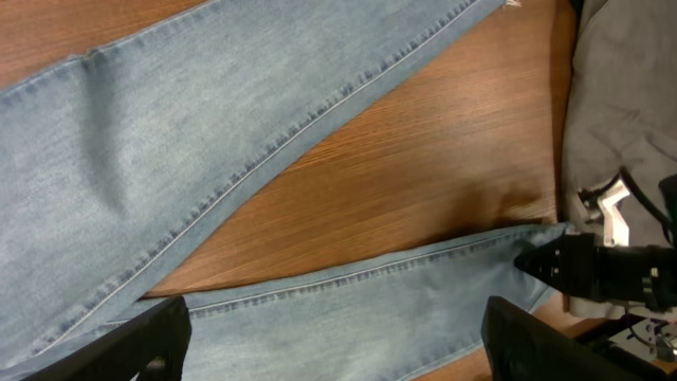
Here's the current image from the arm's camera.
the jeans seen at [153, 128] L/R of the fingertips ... left
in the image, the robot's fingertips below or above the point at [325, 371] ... above
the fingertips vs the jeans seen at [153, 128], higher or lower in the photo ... lower
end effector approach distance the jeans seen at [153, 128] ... 25.0 centimeters
